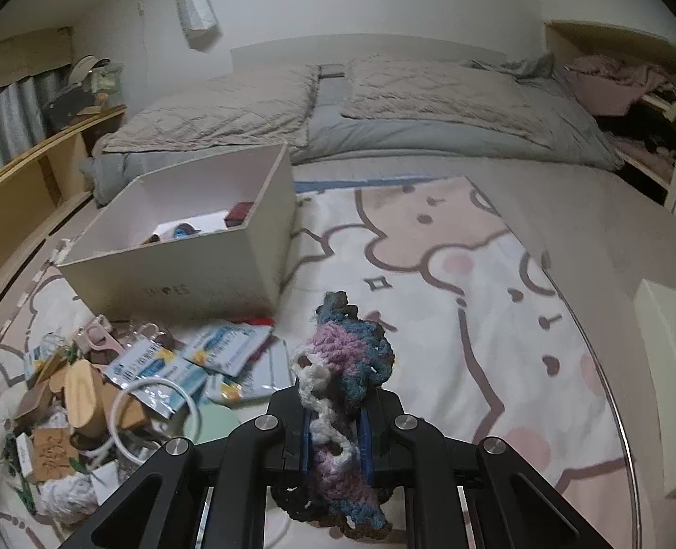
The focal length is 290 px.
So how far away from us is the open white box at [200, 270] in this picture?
27.0 cm.
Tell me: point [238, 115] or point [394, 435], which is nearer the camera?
The closer one is point [394, 435].
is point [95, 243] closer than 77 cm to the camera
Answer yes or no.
yes
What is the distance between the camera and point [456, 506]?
About 4.4 cm from the camera.
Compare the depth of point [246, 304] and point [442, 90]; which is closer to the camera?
Point [246, 304], by the look of it.
